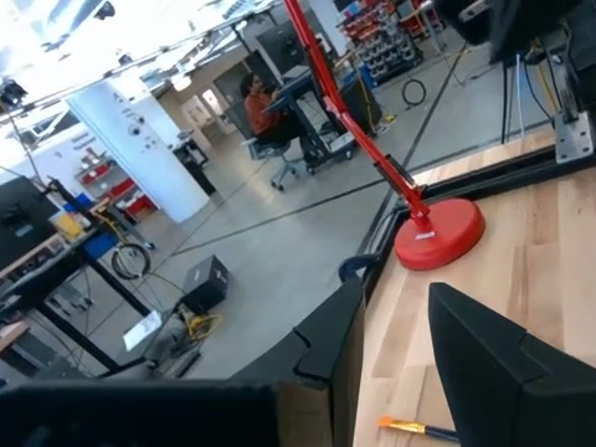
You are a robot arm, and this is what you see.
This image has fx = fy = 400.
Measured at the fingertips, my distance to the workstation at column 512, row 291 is 0.40 metres.
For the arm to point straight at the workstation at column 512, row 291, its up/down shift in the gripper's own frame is 0.18 metres down.
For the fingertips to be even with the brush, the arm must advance 0.22 metres.
